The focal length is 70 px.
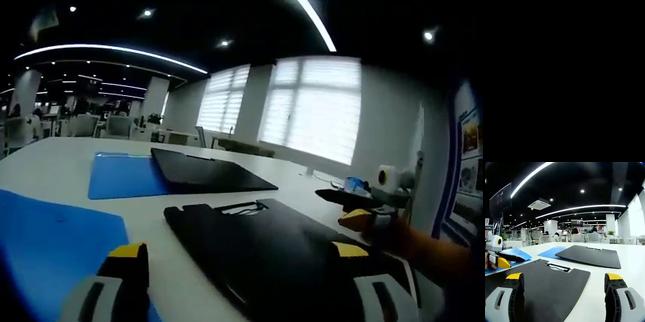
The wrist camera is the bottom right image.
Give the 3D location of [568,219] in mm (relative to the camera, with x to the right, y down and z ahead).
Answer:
(318, -2033, 6061)

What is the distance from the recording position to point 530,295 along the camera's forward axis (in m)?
0.10

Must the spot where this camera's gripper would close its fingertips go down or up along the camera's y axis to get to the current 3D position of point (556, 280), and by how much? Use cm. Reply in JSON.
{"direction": "down", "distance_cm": 4.5}

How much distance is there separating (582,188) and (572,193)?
0.59m

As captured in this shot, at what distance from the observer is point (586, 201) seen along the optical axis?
11.172 ft

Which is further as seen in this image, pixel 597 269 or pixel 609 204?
pixel 609 204

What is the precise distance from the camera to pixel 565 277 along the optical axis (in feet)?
0.60

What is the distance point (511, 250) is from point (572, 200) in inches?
151.57

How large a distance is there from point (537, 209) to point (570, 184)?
2.42m

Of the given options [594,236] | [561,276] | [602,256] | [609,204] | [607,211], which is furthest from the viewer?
[607,211]

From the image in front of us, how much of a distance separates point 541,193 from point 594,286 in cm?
342.4

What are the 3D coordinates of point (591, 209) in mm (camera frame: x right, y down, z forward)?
(1925, -2358, 4483)

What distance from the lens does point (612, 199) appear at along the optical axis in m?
2.69

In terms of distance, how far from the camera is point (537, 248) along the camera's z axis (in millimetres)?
687

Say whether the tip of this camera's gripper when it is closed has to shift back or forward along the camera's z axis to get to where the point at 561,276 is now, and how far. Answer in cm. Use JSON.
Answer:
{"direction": "forward", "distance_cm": 5.8}

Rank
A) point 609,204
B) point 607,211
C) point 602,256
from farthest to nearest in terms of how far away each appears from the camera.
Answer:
point 607,211 > point 609,204 > point 602,256

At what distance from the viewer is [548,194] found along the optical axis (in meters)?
2.63

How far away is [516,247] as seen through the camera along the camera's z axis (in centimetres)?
180.6

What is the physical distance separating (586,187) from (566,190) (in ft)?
2.86

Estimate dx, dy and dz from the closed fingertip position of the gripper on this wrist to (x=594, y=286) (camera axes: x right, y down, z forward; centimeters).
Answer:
(6.6, 5.7, 1.8)

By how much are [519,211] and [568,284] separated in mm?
5211

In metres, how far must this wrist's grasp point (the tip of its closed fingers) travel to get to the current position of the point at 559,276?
0.07

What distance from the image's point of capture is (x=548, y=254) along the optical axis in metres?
0.43

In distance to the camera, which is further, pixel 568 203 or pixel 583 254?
pixel 568 203

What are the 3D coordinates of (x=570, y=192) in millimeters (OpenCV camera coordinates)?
(238, -2225, 2575)

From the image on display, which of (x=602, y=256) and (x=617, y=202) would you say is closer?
(x=602, y=256)

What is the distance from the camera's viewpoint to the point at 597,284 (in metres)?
0.15
